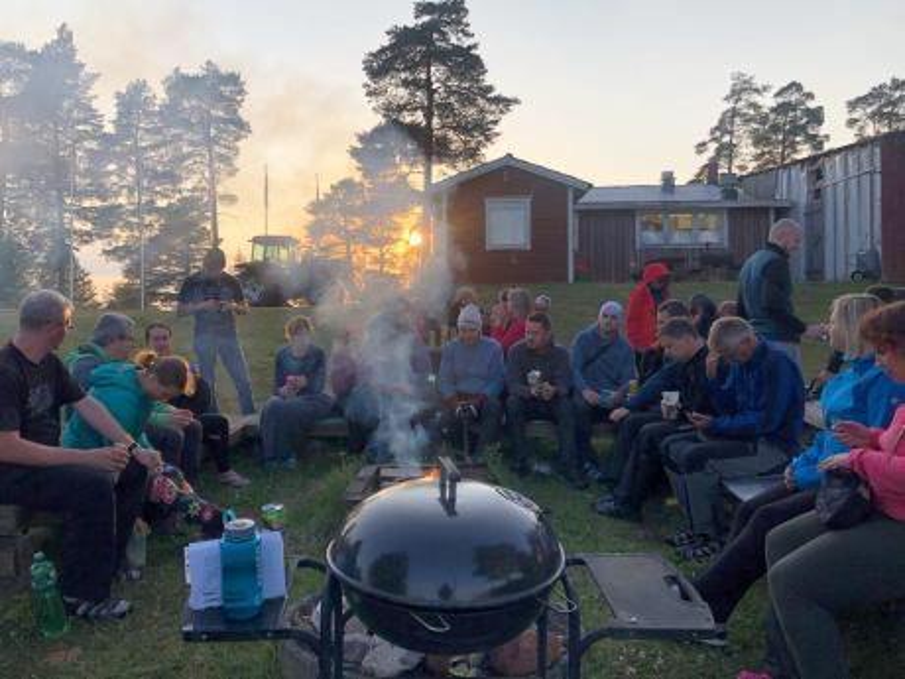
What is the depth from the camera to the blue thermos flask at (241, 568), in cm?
256.6
